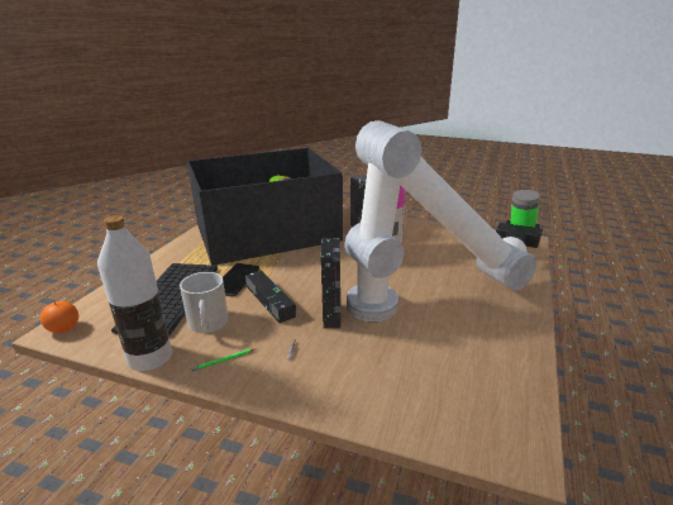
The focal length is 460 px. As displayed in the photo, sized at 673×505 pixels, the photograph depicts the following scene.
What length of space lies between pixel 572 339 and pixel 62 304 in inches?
77.54

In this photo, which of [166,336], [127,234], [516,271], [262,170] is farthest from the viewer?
[262,170]

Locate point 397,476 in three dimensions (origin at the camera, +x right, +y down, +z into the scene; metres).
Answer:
(0.197, 0.716, 1.450)

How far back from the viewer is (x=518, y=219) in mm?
1226

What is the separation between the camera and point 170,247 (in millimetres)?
1405

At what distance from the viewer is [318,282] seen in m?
1.211

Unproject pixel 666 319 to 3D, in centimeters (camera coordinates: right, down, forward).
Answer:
(160.2, 32.5, 214.7)

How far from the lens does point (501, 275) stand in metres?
1.057

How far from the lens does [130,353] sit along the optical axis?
0.909 m

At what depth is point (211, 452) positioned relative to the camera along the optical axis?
1552mm

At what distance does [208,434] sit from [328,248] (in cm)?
100.1

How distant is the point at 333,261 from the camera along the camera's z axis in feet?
3.131

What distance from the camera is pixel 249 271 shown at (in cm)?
125.1

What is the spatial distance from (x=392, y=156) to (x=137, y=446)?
4.429 feet

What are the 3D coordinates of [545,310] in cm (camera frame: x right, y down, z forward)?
(50.7, 14.0, 108.1)

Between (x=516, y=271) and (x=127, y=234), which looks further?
(x=516, y=271)

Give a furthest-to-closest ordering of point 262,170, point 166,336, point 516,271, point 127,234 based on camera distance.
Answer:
point 262,170
point 516,271
point 166,336
point 127,234

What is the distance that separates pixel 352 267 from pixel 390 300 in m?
0.237

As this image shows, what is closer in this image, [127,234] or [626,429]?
[127,234]

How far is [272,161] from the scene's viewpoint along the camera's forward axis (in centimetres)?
153.9

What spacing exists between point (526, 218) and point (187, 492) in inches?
51.07

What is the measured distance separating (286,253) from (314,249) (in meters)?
0.084
